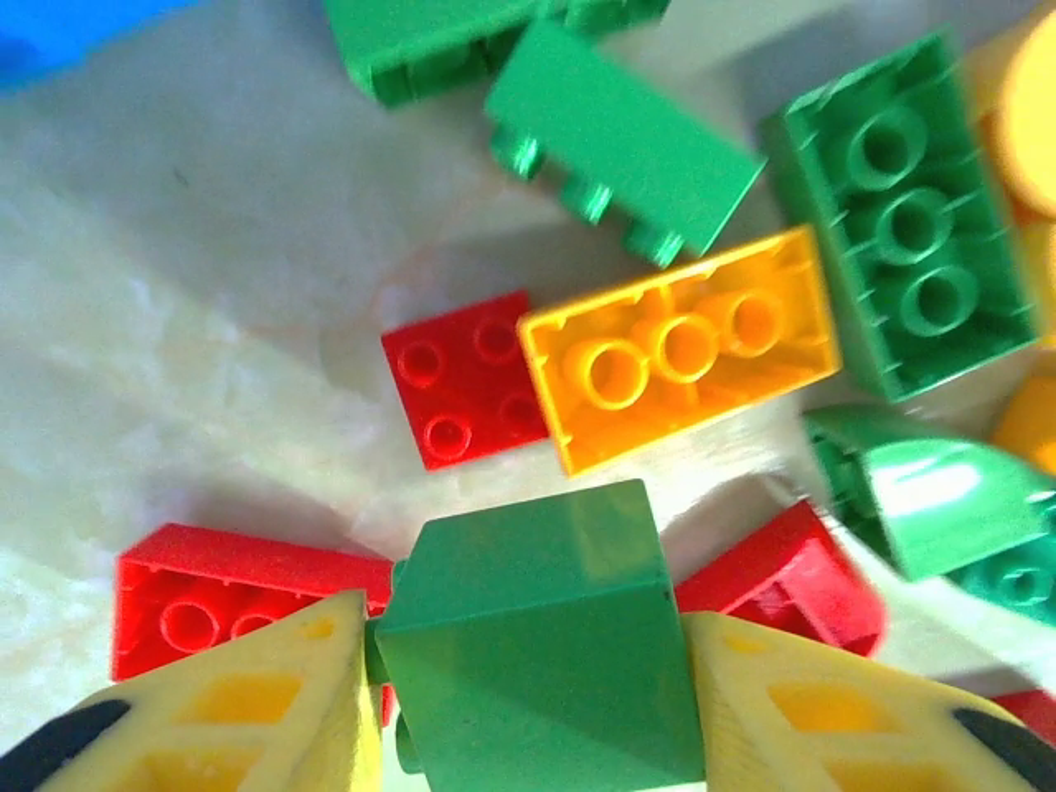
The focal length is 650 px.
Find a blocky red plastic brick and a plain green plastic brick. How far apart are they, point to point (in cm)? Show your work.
Blocky red plastic brick: at (459, 370), depth: about 13.3 cm
Plain green plastic brick: at (632, 152), depth: about 11.5 cm
Difference in the image plane: about 5.0 cm
Depth difference = 13.3 - 11.5 = 1.8 cm
Total distance = sqrt(difference in the image plane^2 + depth difference^2) = sqrt(5.0^2 + 1.8^2) = 5.3 cm
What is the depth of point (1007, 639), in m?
0.167
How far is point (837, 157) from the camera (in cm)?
12.5
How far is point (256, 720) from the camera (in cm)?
7.1
